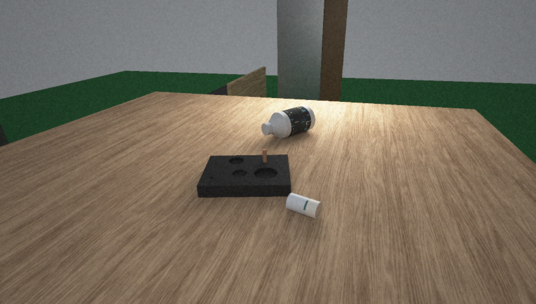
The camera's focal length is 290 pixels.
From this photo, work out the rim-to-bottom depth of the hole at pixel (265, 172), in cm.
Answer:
0.9 cm
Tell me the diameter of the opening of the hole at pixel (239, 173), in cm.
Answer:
2.6 cm
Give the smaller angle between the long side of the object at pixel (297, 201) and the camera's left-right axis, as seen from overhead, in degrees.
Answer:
33°
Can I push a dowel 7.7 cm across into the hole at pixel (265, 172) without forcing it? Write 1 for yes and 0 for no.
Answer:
0
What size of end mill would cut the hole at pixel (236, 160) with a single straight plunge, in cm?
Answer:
3.0 cm
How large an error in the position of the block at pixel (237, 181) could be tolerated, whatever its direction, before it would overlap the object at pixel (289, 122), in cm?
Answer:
10.9 cm
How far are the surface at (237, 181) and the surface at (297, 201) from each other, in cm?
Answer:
11.5 cm
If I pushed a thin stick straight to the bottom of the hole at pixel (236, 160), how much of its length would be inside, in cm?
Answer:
0.6 cm
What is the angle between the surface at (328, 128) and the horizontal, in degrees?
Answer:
0°
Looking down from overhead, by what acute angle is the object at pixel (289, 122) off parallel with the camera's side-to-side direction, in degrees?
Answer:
37°
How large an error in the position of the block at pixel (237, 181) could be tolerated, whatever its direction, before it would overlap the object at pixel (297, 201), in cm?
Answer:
2.1 cm
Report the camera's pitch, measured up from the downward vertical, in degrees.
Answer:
65°
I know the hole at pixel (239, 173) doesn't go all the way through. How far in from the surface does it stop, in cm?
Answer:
0.5 cm
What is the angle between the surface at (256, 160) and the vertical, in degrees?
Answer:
90°
